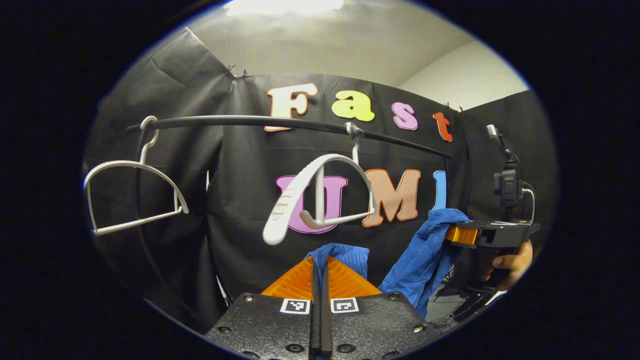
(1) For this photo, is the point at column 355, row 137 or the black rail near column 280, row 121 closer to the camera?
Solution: The black rail near column 280, row 121
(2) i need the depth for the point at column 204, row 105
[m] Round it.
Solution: 0.47 meters
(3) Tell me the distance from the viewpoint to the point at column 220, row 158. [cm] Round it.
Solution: 59 centimeters
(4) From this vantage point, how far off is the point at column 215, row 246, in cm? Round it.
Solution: 55 centimeters
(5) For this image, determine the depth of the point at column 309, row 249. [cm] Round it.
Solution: 65 centimeters
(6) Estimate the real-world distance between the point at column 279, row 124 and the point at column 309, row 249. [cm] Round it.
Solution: 62 centimeters
